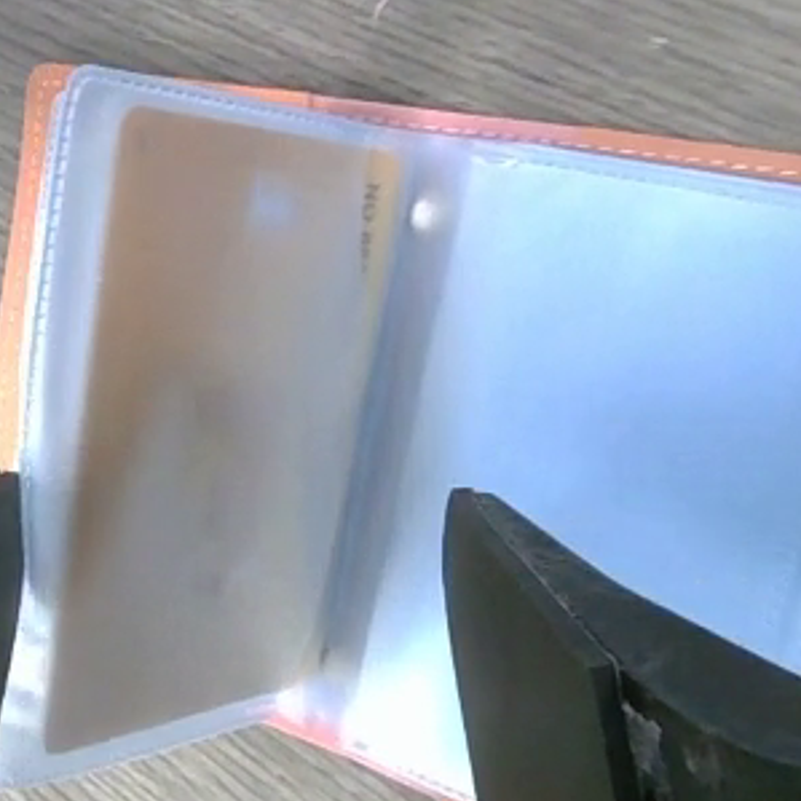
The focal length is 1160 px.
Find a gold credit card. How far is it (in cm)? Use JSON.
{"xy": [242, 285], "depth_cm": 15.5}
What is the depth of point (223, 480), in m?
0.161
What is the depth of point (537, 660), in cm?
10.1
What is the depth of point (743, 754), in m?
0.065
